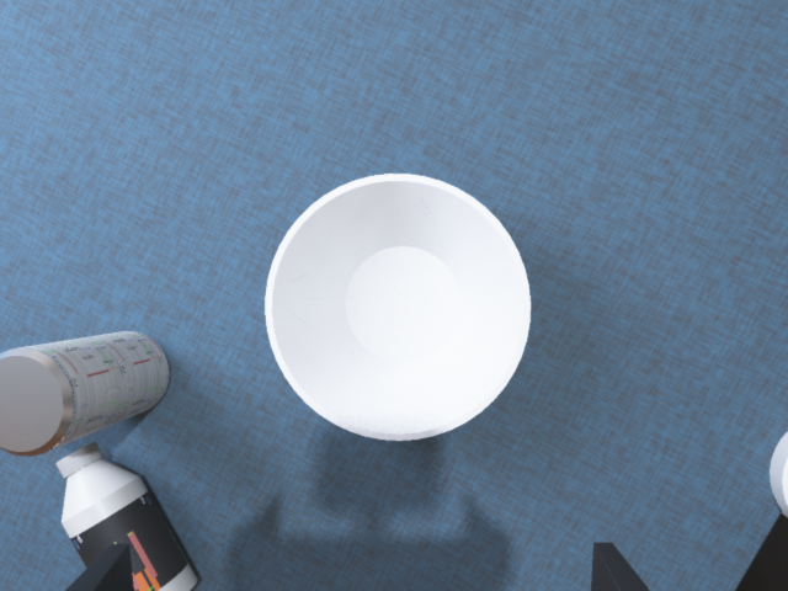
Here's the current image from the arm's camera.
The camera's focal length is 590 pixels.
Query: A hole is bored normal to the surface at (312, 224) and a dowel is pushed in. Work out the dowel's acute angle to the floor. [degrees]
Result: around 39 degrees
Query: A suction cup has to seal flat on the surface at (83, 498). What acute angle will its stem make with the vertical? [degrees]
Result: around 35 degrees
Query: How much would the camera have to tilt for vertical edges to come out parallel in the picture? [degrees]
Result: around 83 degrees
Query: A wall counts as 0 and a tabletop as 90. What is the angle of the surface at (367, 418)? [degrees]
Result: around 38 degrees
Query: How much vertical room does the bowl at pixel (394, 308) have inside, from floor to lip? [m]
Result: around 0.051 m
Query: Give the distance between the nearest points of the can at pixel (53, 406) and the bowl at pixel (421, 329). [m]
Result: around 0.104 m
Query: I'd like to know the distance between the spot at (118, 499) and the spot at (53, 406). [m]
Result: around 0.114 m
